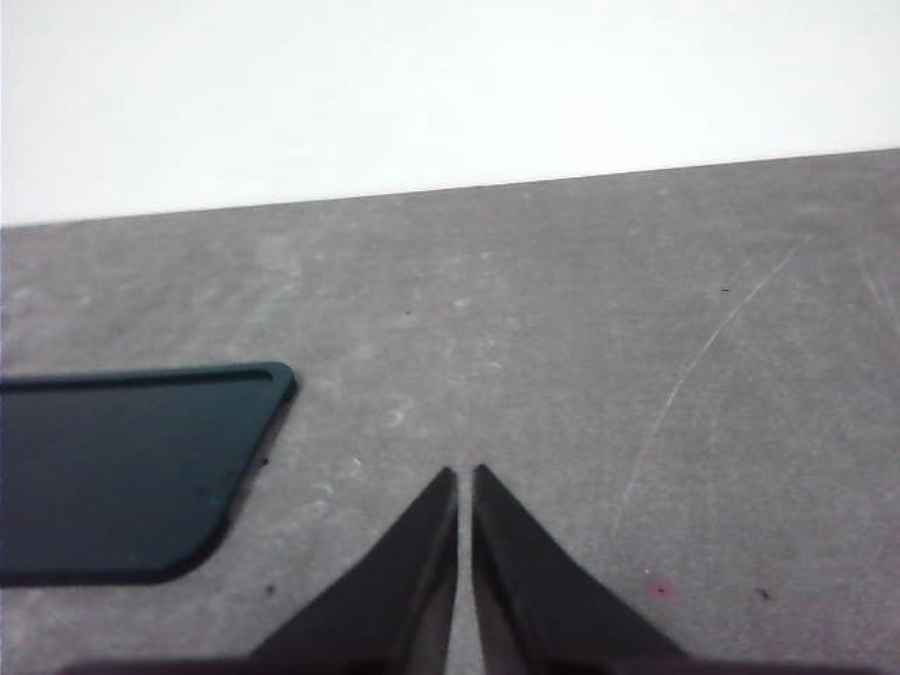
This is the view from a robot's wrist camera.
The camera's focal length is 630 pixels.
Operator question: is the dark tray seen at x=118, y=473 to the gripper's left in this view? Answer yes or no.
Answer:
yes
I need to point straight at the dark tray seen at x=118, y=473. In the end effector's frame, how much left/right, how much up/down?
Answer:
left 7.2 inches, then down 4.7 inches
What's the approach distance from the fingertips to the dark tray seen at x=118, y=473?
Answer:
7.3 inches
